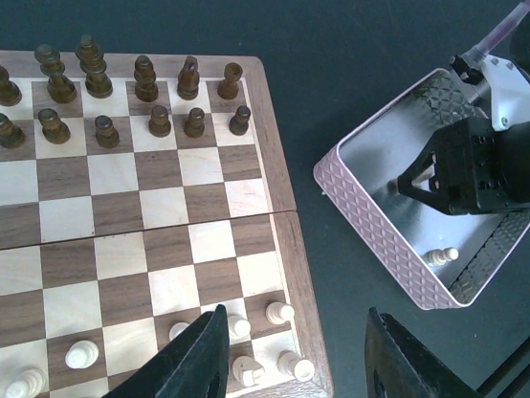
Measured at the fingertips, my distance to the pale beige pawn @ <291, 364> is 16.6cm.
Laterally, the board @ <140, 233> lies away from the gripper tips by 11.0cm to the left.
The axial distance from the jaws to the board @ <140, 233> is 14.9cm.
